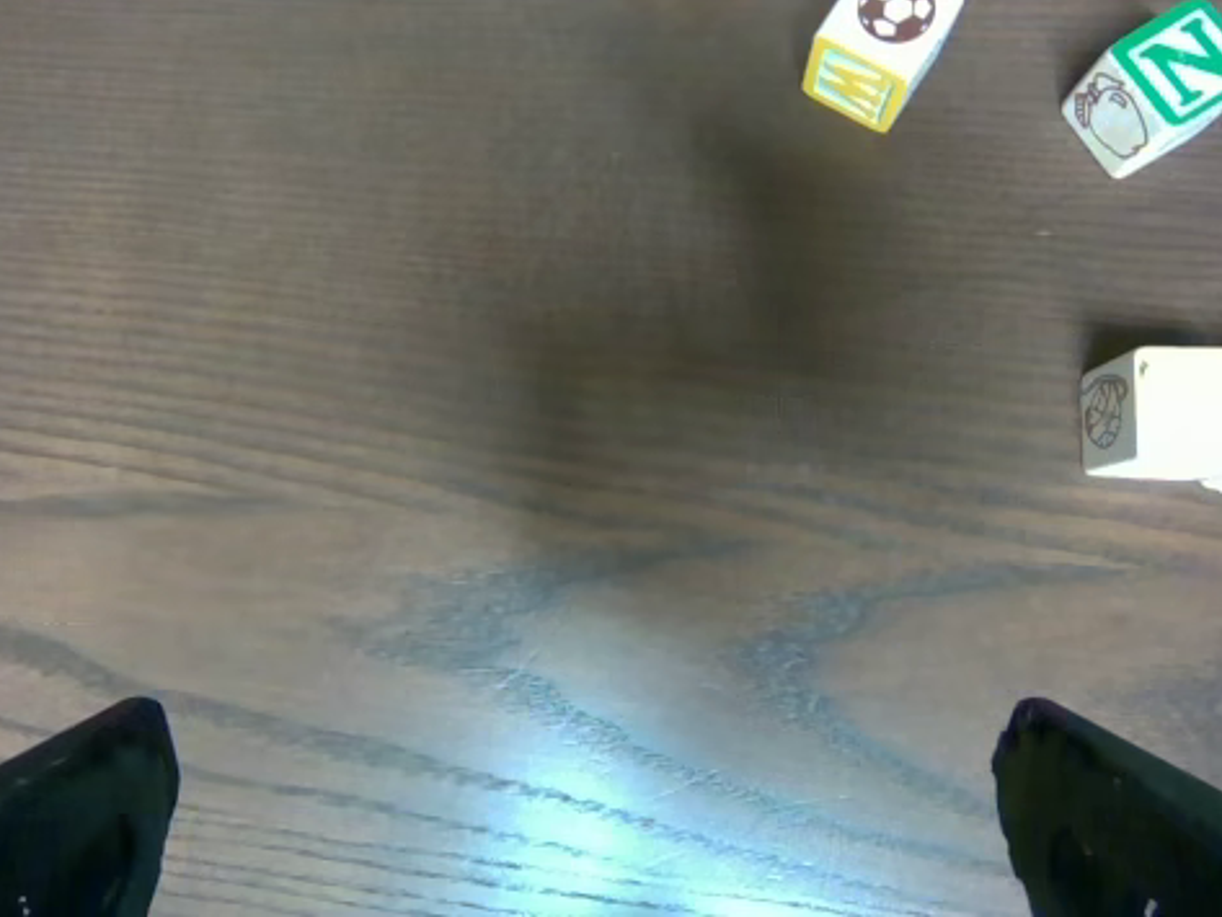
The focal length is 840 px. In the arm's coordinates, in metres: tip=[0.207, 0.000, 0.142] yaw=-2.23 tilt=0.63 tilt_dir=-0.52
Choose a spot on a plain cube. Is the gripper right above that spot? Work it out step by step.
Plain cube: at (1171, 399)
Going straight down, the gripper lands at: (625, 656)
Offset right in the picture ≈ 0.138 m
Offset up in the picture ≈ 0.067 m
Picture right, in the arm's axes = (cos(yaw), sin(yaw)) = (cos(-2.23), sin(-2.23)) = (-0.612, -0.790)
Picture up, in the arm's axes = (-sin(yaw), cos(yaw)) = (0.790, -0.612)
Move = offset right × picture right + offset up × picture up = 0.138 × (-0.612, -0.790) + 0.067 × (0.790, -0.612) = (-0.032, -0.150) m
Target = tip + move = (0.207, 0.000) + (-0.032, -0.150) = (0.175, -0.150) m
Distance to move = √((-0.032)² + (-0.150)²) = 0.153 m
Lined up (within 0.02 m)? 0.153 ≥ 0.02, so no
